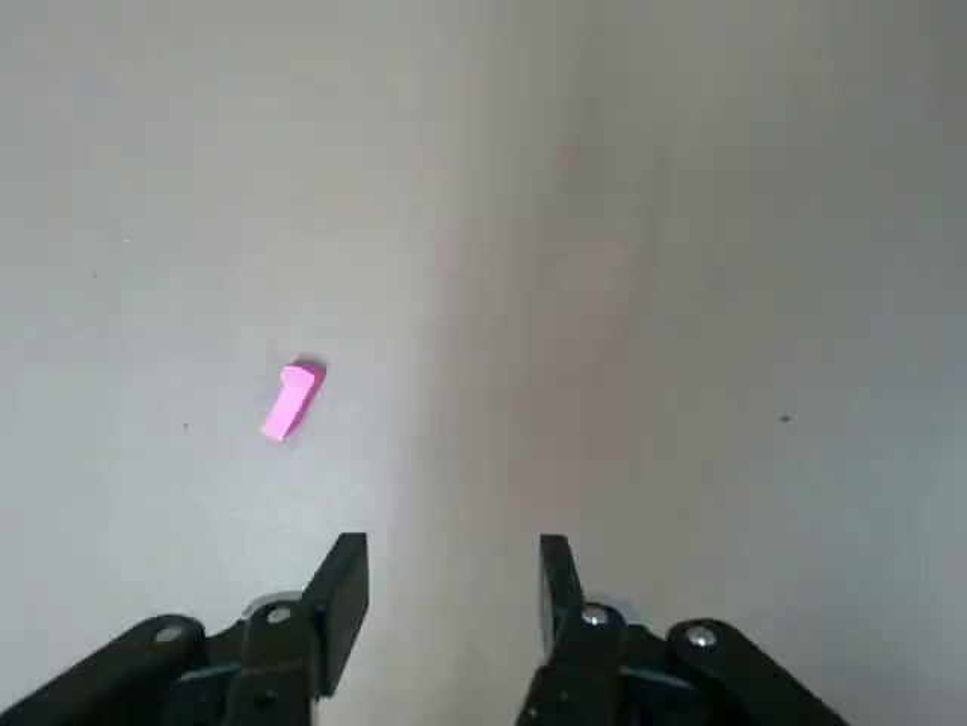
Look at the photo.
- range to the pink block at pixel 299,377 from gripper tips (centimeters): 15.1
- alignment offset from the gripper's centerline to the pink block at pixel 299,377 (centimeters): 8.2 left, 3.2 up
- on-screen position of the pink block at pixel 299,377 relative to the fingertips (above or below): above
